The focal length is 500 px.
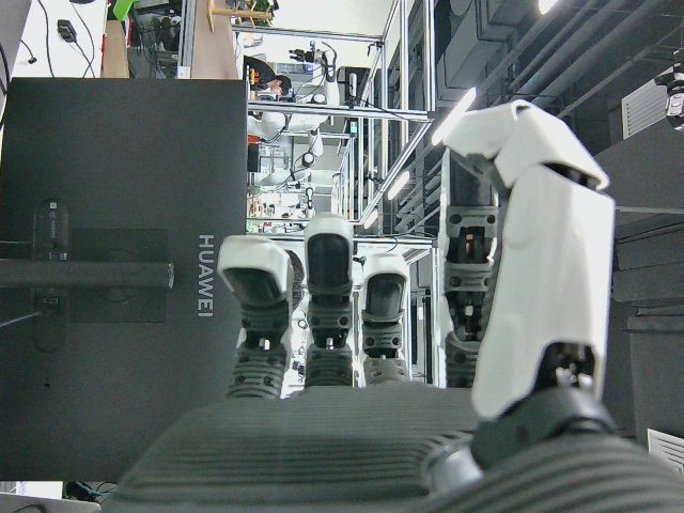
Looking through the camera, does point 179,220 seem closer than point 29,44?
Yes

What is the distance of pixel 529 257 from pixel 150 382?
614 millimetres

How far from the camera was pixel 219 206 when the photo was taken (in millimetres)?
648

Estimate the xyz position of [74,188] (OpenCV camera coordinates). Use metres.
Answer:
(-0.346, -0.092, 0.636)

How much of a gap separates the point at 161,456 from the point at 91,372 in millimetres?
604

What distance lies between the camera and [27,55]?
87.4cm

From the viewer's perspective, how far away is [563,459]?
73 mm

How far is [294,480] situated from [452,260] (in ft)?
0.30

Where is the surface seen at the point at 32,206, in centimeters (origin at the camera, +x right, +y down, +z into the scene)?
(-39.6, -6.8, 62.9)

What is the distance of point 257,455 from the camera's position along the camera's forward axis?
0.09 m

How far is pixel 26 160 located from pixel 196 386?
363 millimetres

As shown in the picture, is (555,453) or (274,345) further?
(274,345)

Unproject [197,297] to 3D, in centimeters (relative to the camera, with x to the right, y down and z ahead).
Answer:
(-18.7, 4.8, 63.5)

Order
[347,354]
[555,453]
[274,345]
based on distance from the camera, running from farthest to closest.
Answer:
[347,354] > [274,345] > [555,453]

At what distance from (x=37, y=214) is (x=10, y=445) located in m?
0.29

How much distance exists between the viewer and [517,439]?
0.286 ft

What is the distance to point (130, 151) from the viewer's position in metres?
0.65

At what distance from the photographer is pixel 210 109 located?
0.66 metres

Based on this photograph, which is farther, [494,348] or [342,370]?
[342,370]

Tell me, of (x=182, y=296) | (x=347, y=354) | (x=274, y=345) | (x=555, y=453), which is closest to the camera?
(x=555, y=453)

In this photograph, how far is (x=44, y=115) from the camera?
0.64 meters

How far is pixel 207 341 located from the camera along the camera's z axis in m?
0.63
